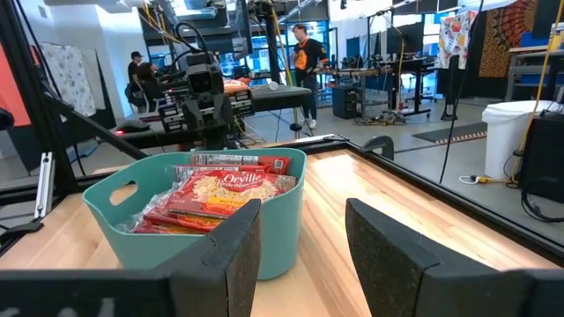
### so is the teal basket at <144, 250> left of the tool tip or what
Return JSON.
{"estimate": true}

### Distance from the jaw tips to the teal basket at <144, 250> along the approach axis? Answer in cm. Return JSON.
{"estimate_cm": 18.3}

